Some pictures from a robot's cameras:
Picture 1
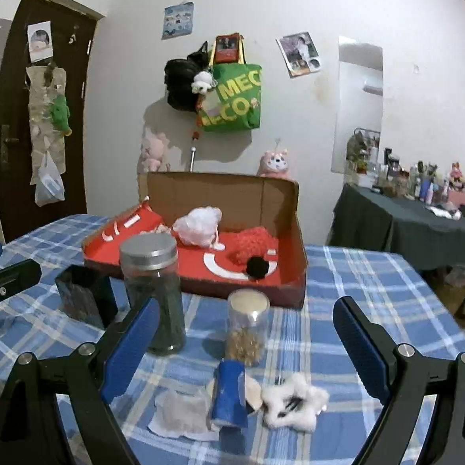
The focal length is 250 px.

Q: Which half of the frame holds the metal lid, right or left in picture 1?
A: left
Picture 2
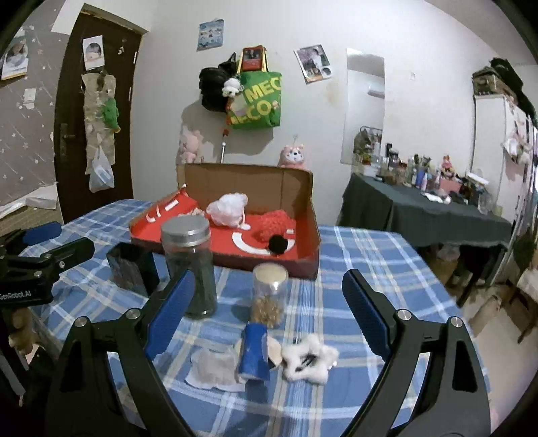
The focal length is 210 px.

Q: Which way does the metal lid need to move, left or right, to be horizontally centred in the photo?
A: right
